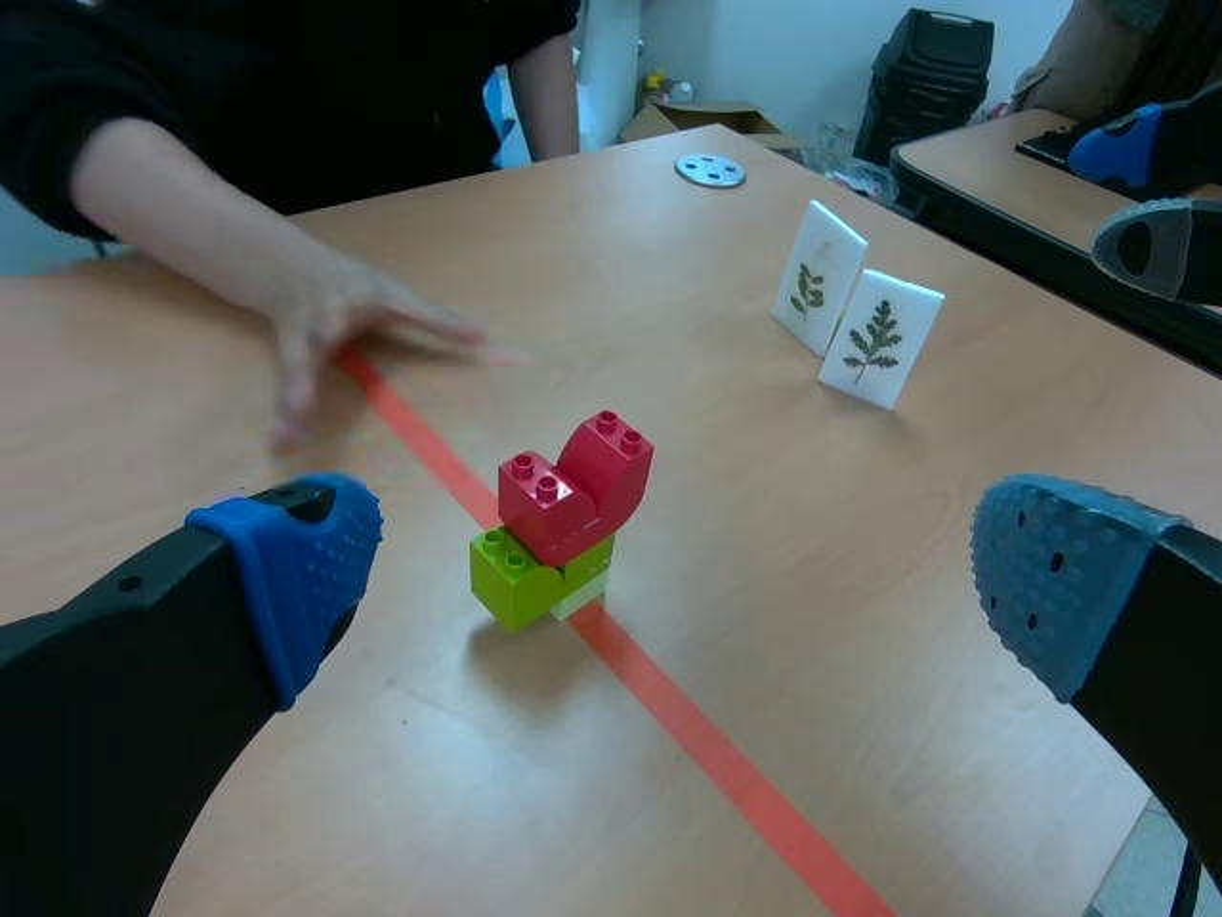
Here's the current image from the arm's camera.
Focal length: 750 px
Of the pair the card at pixel 888,316 and the small green brick at pixel 516,587, the one farther out is the card.
Edge to edge, the card at pixel 888,316 spans 5.4 cm.
Side to side, the width of the small green brick at pixel 516,587 is about 5.0 cm.
As the crow flies, the card at pixel 888,316 to the small green brick at pixel 516,587 is 32.4 cm.
